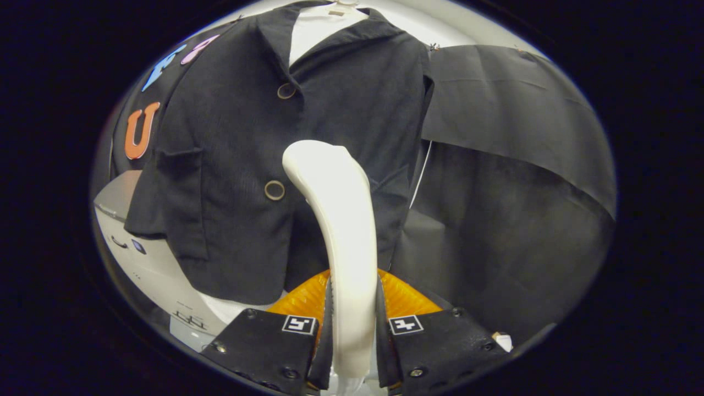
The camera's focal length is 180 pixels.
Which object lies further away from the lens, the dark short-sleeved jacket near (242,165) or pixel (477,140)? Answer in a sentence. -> Of the dark short-sleeved jacket near (242,165) and pixel (477,140), the one farther from the camera is pixel (477,140).
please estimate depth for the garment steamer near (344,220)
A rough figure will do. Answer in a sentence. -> From where the picture was taken, the garment steamer near (344,220) is about 4 inches away.
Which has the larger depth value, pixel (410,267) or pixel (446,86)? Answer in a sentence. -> Between pixel (410,267) and pixel (446,86), the one lying at greater depth is pixel (410,267).
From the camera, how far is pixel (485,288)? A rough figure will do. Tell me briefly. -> Pixel (485,288) lies at roughly 17 inches from the camera.
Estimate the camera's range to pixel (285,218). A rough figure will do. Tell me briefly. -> The z-distance from the camera to pixel (285,218) is 6 inches.
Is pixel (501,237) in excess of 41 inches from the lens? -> no
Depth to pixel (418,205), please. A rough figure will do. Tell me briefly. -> Pixel (418,205) appears at a camera distance of 32 inches.
